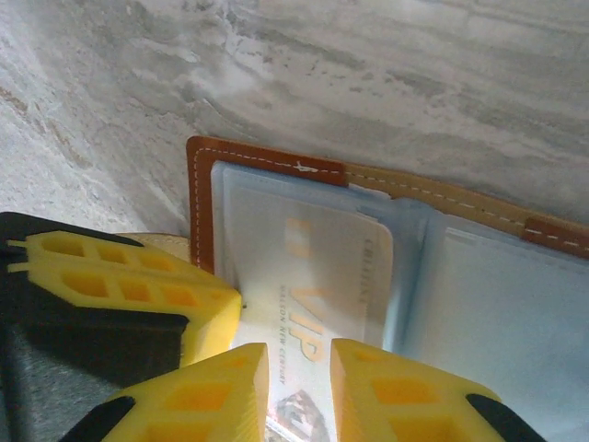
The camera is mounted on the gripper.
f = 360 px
Q: At what distance from the camera does the spot at pixel (336, 52) appear? Give it in meters.
A: 0.089 metres.
Q: The spot at pixel (386, 389) nearer to the lens than the spot at pixel (29, 217)? Return a boolean.
A: True
Q: Camera distance of the spot at pixel (337, 329)? Give it in meters.
A: 0.101 metres.
Q: How far is the spot at pixel (506, 110) to the spot at pixel (386, 389)? Give it in meters.
A: 0.062 metres.
Q: How distant is the spot at pixel (29, 217) from the spot at pixel (271, 355)? Give it in meters.
A: 0.084 metres.
